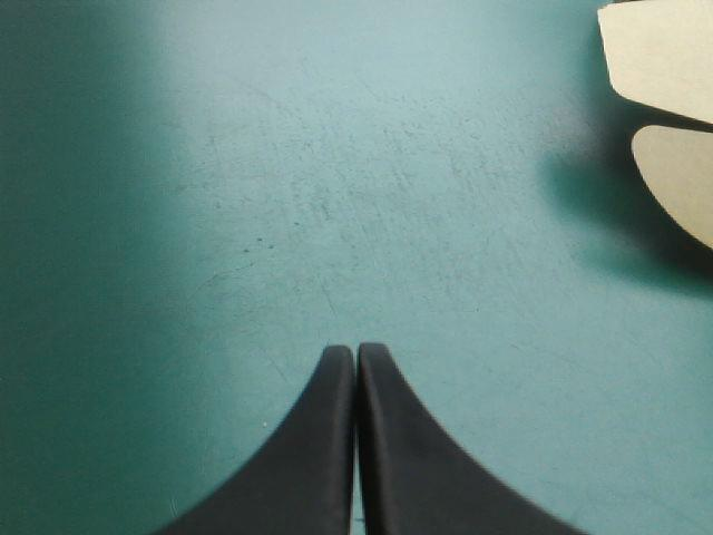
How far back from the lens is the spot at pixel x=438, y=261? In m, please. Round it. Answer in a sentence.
Along the camera's viewing axis, the spot at pixel x=438, y=261 is 0.37 m out.
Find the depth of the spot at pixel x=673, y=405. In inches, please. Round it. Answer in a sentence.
The spot at pixel x=673, y=405 lies at roughly 12 in from the camera.
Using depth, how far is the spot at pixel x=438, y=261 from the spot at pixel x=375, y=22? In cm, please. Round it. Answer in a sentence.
Measured point to point, the spot at pixel x=438, y=261 and the spot at pixel x=375, y=22 are 35 cm apart.
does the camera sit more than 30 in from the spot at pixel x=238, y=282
nope
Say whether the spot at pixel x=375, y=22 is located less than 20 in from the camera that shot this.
nope
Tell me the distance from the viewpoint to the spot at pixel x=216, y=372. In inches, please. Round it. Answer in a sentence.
Looking through the camera, the spot at pixel x=216, y=372 is about 12 in away.
